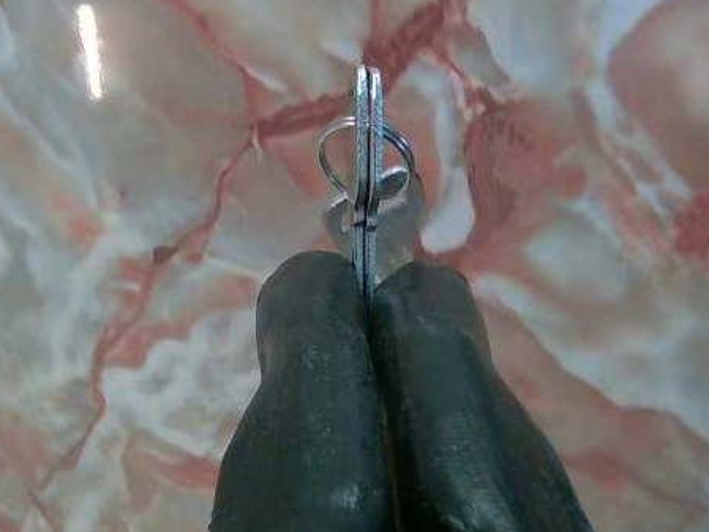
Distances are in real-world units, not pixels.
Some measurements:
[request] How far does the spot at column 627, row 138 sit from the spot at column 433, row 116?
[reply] Roughly 6.9 centimeters.
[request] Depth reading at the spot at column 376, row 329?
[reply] About 8.6 centimeters from the camera.
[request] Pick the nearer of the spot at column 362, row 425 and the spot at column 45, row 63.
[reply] Should be the spot at column 362, row 425.
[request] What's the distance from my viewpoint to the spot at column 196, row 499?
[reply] I'd estimate 37.6 centimeters.
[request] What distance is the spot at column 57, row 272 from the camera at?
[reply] Approximately 32.2 centimeters.
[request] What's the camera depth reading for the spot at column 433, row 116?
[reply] Maybe 24.4 centimeters.
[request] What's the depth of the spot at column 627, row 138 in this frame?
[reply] It's roughly 23.2 centimeters from the lens.
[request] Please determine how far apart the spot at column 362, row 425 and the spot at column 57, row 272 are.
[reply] approx 30.1 centimeters
